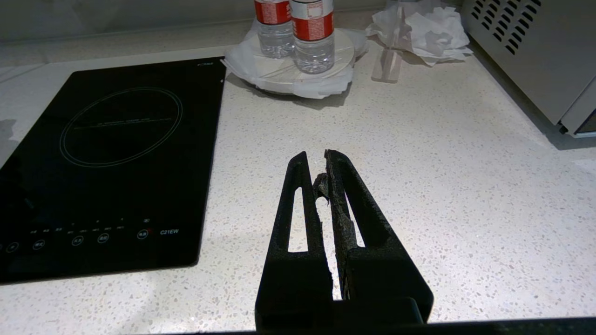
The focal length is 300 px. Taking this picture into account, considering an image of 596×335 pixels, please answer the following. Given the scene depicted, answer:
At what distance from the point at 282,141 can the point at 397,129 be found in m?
0.166

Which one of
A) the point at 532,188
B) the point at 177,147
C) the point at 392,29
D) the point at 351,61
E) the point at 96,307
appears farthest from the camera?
the point at 392,29

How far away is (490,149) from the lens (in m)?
0.394

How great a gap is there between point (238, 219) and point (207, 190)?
0.063 metres

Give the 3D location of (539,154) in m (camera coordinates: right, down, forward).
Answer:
(0.312, -0.018, 0.384)

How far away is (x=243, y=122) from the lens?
460 mm

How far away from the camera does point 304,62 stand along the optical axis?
0.475 m

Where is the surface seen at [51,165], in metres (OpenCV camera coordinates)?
(-0.354, -0.003, 0.422)

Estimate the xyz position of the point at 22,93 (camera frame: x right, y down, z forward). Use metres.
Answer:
(-0.512, -0.137, 0.545)

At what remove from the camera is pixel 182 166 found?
40.5 cm

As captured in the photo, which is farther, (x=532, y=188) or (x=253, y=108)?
(x=253, y=108)

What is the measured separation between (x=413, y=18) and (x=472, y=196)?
1.096 ft

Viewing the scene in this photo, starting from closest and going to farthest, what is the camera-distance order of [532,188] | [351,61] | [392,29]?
1. [532,188]
2. [351,61]
3. [392,29]

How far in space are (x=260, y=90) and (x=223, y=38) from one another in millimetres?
185

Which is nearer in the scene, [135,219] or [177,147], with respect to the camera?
[135,219]

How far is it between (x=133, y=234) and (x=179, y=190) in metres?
0.073

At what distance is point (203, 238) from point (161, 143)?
0.592ft

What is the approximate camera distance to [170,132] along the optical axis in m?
0.452

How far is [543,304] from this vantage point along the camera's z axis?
272 mm

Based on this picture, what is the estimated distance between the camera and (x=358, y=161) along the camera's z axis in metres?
0.392

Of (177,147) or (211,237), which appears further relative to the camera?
(177,147)

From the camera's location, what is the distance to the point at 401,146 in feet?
1.328

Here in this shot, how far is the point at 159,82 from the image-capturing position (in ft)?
1.781
